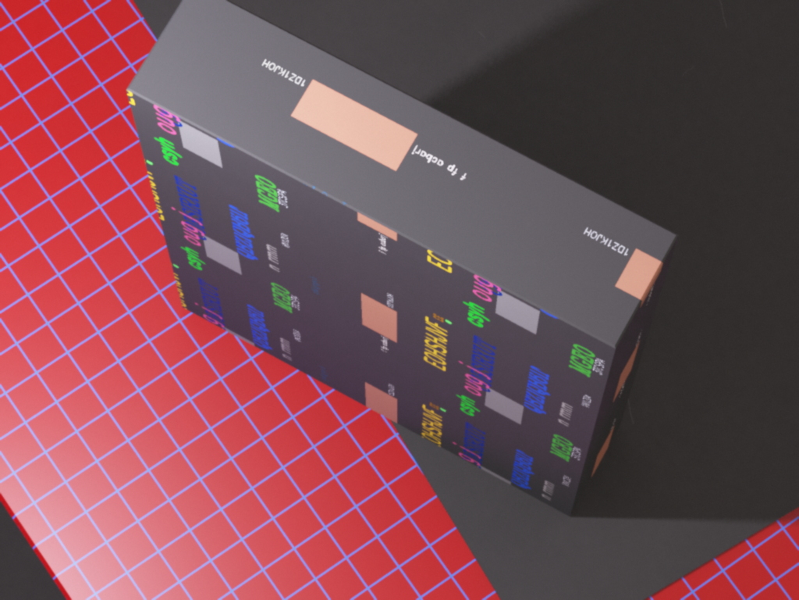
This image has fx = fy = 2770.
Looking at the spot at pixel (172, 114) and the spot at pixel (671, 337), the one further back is the spot at pixel (671, 337).
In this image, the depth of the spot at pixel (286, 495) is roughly 4 feet.
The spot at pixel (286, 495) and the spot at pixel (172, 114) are 1 foot apart.
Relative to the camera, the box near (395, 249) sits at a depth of 4 feet.
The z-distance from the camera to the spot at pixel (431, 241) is 3 feet.
